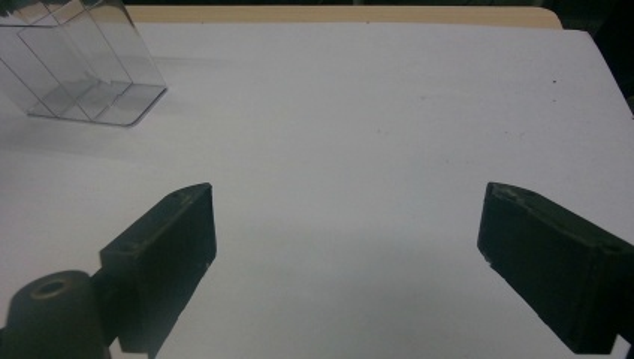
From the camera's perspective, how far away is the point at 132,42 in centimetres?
25.8

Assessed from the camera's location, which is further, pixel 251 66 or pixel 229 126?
pixel 251 66

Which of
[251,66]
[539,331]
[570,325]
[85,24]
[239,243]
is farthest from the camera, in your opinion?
[251,66]

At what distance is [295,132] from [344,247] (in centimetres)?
10.2

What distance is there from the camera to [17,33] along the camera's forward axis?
0.217 metres

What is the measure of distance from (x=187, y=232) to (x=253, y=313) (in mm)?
100

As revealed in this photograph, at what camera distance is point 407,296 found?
0.526ft

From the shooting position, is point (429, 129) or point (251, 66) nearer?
point (429, 129)

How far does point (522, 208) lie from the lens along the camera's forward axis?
0.080 m

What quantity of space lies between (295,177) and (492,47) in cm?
21.9

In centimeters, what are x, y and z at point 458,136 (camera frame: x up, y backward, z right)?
(2.9, -22.5, 9.9)

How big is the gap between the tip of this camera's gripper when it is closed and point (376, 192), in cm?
9.5

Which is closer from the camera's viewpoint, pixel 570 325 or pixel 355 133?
pixel 570 325

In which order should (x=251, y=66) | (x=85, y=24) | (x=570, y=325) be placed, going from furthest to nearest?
1. (x=251, y=66)
2. (x=85, y=24)
3. (x=570, y=325)

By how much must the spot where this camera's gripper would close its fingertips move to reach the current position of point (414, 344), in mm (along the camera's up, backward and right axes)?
(-69, -34, 36)

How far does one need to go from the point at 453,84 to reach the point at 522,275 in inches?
8.45

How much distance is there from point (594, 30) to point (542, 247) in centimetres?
189.5

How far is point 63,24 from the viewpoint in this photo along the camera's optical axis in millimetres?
206

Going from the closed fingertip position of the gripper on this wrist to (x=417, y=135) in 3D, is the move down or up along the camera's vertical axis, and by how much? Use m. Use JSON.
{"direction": "up", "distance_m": 0.037}

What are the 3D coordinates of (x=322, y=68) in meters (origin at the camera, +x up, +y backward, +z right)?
(0.101, -0.297, 0.005)

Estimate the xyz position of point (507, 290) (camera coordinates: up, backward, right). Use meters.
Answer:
(-0.055, -0.157, 0.093)

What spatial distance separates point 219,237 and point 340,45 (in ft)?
0.729

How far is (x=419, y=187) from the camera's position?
0.202 metres

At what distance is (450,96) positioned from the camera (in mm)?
252

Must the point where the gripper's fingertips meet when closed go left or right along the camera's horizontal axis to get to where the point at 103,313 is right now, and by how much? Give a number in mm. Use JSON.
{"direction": "left", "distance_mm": 47}

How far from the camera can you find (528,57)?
274mm

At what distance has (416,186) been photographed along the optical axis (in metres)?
0.202
